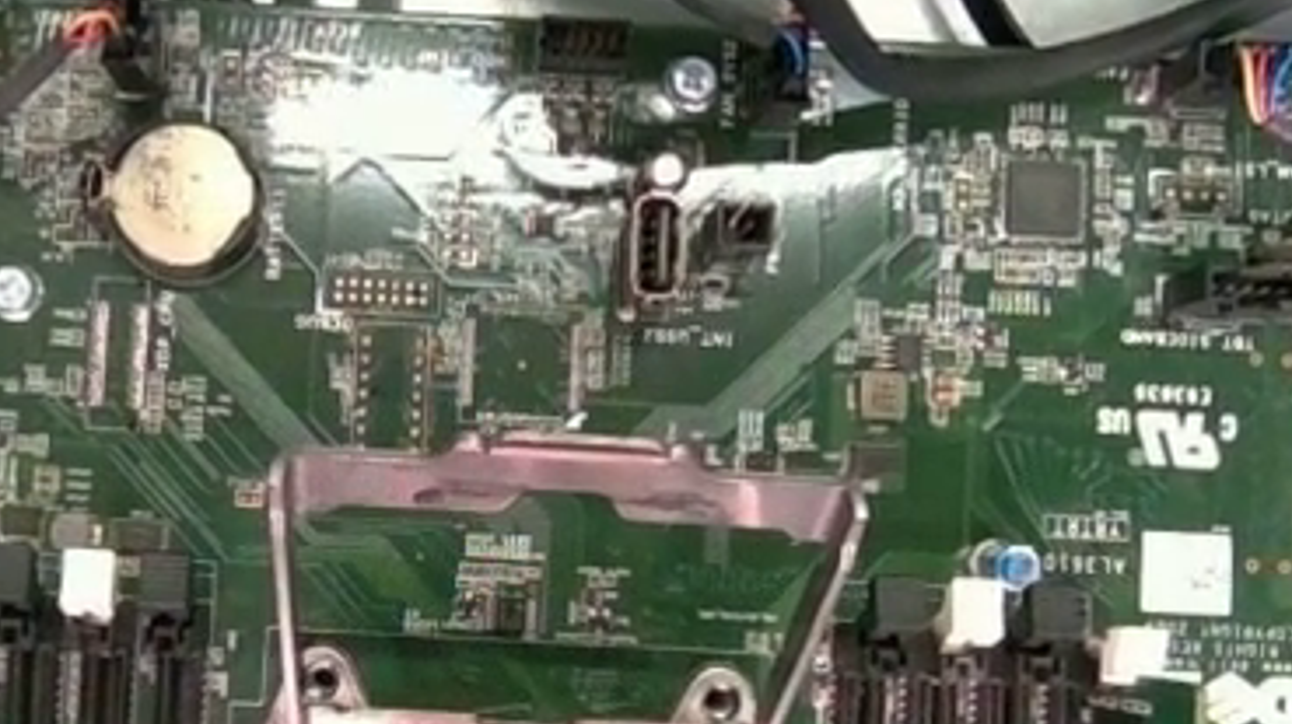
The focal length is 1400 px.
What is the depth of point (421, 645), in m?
0.195
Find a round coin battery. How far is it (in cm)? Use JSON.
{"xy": [173, 197], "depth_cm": 19.2}
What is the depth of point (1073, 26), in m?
0.214
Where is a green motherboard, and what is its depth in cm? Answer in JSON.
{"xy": [383, 215], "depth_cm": 19.8}
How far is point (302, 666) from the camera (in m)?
0.194
